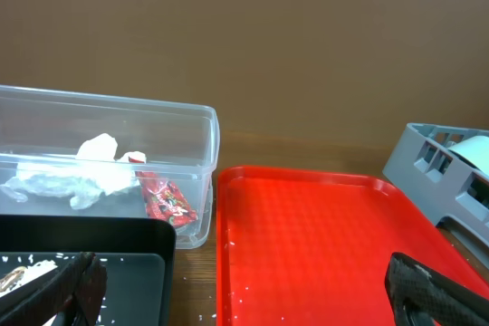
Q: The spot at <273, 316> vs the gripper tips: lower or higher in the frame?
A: Lower.
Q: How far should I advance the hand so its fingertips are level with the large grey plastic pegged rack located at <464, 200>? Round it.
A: 10 in.
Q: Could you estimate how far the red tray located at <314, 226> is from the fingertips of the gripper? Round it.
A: 12 in.
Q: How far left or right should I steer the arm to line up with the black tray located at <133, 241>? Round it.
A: 5 in to the left.
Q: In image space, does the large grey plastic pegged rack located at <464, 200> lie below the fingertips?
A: No.
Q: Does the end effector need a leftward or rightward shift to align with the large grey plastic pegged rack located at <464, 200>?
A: Right.
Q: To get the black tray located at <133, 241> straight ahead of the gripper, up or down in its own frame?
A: Down.
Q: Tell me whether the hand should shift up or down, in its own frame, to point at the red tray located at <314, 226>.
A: Down.
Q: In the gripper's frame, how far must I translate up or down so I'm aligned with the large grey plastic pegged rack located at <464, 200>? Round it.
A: 6 in down.
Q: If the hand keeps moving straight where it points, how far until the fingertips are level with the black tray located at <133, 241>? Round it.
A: 6 in.
